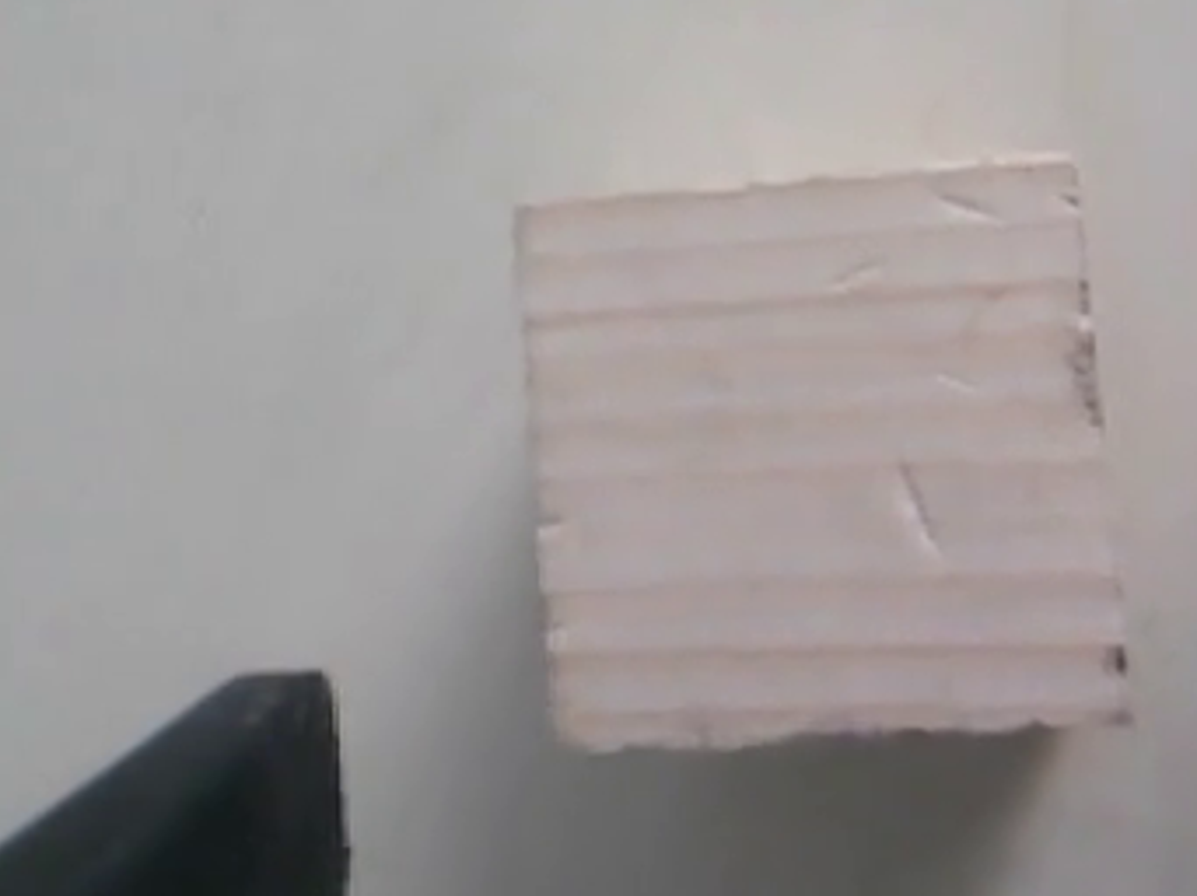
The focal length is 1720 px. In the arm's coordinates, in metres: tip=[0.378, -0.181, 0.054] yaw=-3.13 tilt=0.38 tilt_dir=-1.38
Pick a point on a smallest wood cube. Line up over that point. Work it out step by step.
Smallest wood cube: at (820, 407)
Going straight down, the gripper lands at: (888, 734)
Gap right in the image ≈ -0.006 m
Gap up in the image ≈ 0.027 m
Image right, in the arm's axes = (cos(yaw), sin(yaw)) = (cos(-3.13), sin(-3.13)) = (-1.000, -0.012)
Image up, in the arm's axes = (-sin(yaw), cos(yaw)) = (0.012, -1.000)
Move = gap right × image right + gap up × image up = -0.006 × (-1.000, -0.012) + 0.027 × (0.012, -1.000) = (0.006, -0.027) m
Goal = tip + move = (0.378, -0.181) + (0.006, -0.027) = (0.384, -0.208) m
Length of the move = √(0.006² + (-0.027)²) = 0.028 m
Already lined up (within 0.02 m)? 0.028 ≥ 0.02, so no
